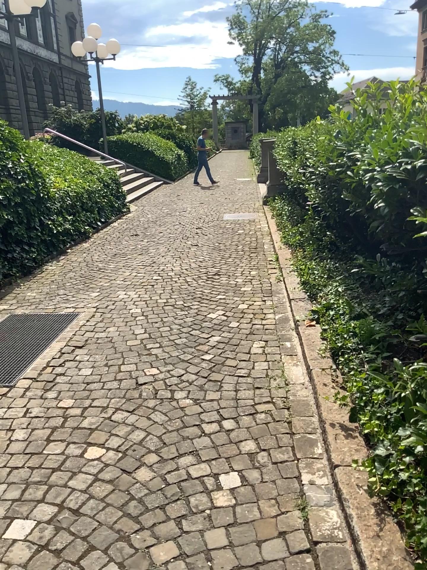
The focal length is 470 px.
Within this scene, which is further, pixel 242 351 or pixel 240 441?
pixel 242 351

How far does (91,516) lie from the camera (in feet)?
6.27

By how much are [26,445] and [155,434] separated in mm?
646

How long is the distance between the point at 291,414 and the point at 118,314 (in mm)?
2007

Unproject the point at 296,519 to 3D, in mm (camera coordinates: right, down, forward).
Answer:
(327, 943, 1859)

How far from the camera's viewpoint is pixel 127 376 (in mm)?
3027

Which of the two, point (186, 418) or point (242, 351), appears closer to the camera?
point (186, 418)

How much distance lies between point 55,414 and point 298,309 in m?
2.14

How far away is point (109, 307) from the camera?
420cm

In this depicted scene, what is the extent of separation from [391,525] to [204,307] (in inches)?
105

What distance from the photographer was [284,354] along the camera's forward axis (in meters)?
3.22

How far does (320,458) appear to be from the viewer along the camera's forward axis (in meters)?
2.16

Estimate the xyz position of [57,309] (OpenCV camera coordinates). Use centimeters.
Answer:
(-138, 27, 420)

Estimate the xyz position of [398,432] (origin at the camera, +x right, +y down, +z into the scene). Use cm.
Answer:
(77, 63, 196)

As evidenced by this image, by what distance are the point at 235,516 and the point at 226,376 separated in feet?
3.73

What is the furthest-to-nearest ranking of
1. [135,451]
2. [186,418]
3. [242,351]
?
[242,351], [186,418], [135,451]

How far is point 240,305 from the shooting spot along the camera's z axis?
4168mm

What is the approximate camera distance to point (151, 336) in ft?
11.9

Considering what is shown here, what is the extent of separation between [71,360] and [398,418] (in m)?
2.15

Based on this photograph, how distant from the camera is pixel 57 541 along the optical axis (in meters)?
1.78

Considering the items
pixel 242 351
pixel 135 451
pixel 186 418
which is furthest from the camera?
pixel 242 351

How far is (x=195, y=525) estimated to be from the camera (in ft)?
6.12
